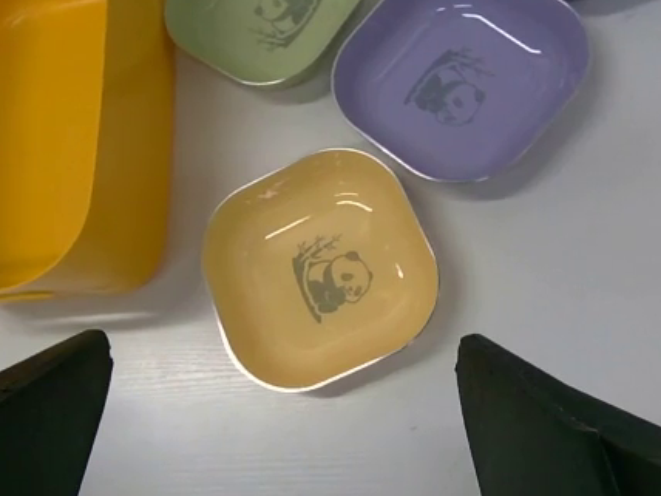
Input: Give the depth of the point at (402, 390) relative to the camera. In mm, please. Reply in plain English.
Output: Roughly 388 millimetres from the viewpoint.
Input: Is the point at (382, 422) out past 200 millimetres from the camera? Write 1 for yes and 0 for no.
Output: 1
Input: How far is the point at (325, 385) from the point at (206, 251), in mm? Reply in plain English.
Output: Just about 120 millimetres.
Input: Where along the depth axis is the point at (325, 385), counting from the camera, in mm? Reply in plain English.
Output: Around 399 millimetres.
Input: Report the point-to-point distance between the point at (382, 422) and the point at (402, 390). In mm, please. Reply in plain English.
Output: Around 24 millimetres.
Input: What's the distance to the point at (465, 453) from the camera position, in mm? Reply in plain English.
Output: 371 millimetres, roughly.
